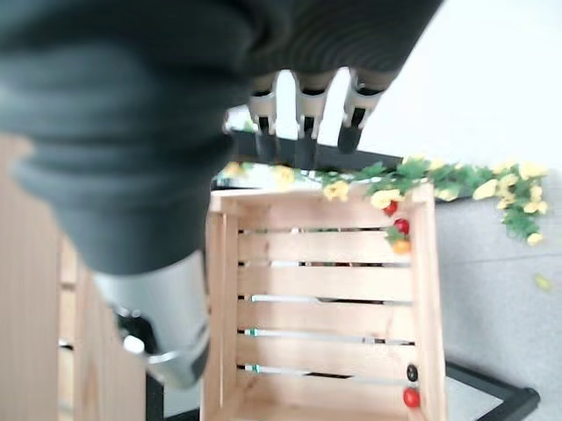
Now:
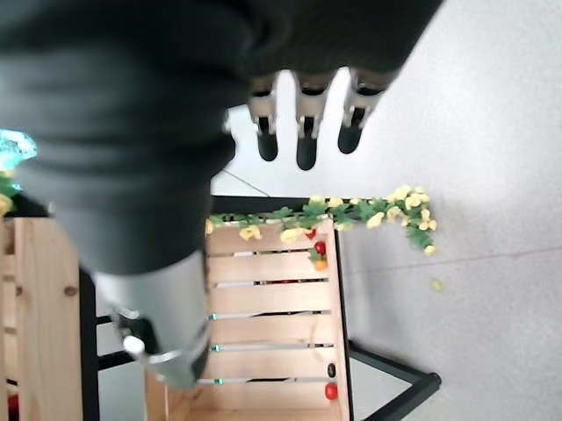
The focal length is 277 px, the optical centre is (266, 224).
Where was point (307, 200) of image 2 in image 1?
[401, 159]
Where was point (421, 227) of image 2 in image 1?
[528, 209]
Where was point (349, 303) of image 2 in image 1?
hidden
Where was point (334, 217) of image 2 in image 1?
[435, 181]
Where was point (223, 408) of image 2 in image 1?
[281, 402]
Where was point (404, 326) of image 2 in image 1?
[490, 331]
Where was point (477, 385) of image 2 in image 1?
out of view
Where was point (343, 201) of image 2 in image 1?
[445, 164]
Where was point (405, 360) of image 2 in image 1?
[489, 371]
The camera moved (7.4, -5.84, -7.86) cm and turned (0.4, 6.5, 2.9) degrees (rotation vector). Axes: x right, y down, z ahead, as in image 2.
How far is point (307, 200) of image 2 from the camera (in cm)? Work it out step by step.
Same point in image 1: (401, 159)
Lens distortion: small
Corrected for the turn = (401, 159) rotated by (-0.4, -6.5, -2.9) degrees = (361, 158)
Disparity in x = 361 - 307 = 54 px
Pixels from centre = 361 - 266 = 95 px
Depth = (focal length · move right - pixels from centre · move ahead) / disparity = (277 · 7.4 - 95 · (-7.86)) / 54 = (2049.8 - (-746.7)) / 54 = 2796.5 / 54 = 51.8 cm
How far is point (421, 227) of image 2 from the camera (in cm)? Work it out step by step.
Same point in image 1: (528, 209)
Lens distortion: small
Corrected for the turn = (528, 209) rotated by (-0.4, -6.5, -2.9) degrees = (473, 201)
Disparity in x = 473 - 421 = 52 px
Pixels from centre = 473 - 266 = 207 px
Depth = (focal length · move right - pixels from centre · move ahead) / disparity = (277 · 7.4 - 207 · (-7.86)) / 52 = (2049.8 - (-1627.02)) / 52 = 3676.82 / 52 = 70.7 cm
